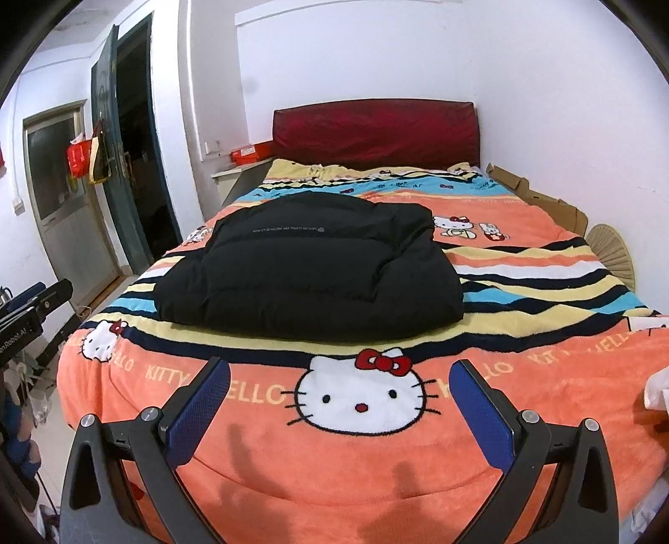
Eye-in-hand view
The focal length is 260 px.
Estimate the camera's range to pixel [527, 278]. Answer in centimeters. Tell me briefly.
46.7 cm or so.
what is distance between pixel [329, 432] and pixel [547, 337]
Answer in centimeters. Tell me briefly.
Just about 35.3 cm.
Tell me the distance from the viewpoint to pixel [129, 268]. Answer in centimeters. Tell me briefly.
Maybe 178.7 cm.
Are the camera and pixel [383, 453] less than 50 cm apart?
Yes
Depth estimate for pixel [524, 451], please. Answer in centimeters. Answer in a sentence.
It's 4.7 cm away.
